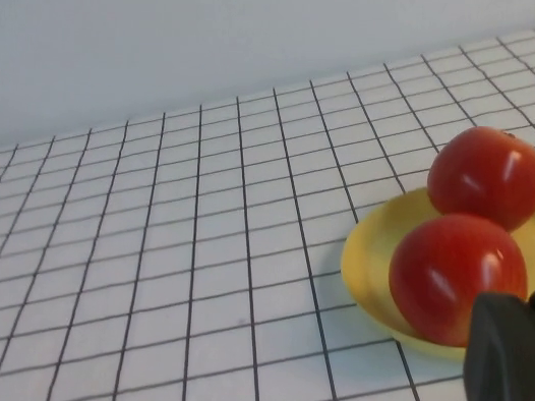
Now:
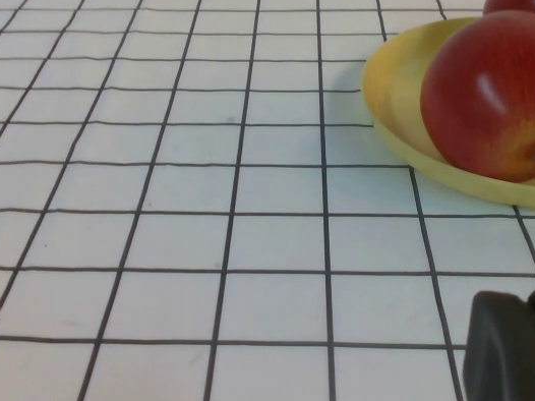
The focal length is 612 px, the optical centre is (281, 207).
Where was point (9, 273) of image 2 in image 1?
out of view
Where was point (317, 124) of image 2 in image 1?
[313, 311]
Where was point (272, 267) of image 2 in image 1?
out of view
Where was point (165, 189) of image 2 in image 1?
out of view
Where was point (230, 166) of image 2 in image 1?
[249, 368]
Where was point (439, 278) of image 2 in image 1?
out of view
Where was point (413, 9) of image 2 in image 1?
[373, 179]
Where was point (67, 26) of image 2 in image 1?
[91, 256]
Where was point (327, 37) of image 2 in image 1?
[307, 221]
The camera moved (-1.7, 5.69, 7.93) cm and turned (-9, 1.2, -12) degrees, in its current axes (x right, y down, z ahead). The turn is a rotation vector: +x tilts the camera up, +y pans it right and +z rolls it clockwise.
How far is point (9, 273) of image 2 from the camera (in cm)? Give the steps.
Match in image 1: out of view, so can't triangulate
Depth ≈ 28.5 cm
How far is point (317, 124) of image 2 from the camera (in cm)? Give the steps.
Match in image 1: (313, 311)
Lens distortion: small
Corrected for the turn = (313, 311) rotated by (9, -1.2, 12) degrees = (288, 218)
Shift in y = 218 − 124 = 94 px
Pixels from centre = 218 − 207 = 11 px
Depth = (focal length × move down − pixels from centre × move ahead) / shift = (612 × 5.69 − 11 × 7.93) / 94 = (3482.28 − 87.23) / 94 = 3395.05 / 94 = 36.1 cm
